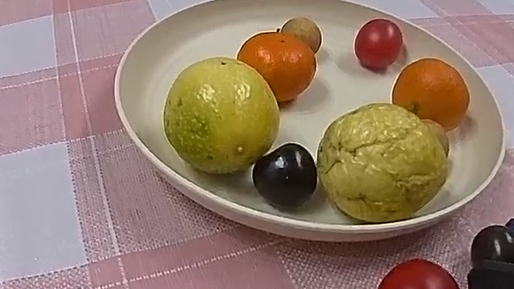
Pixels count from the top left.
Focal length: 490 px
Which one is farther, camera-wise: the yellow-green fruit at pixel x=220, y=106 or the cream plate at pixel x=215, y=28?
cream plate

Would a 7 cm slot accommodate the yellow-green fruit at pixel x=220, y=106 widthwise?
Yep

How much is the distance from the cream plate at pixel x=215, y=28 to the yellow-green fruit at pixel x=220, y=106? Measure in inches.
4.8

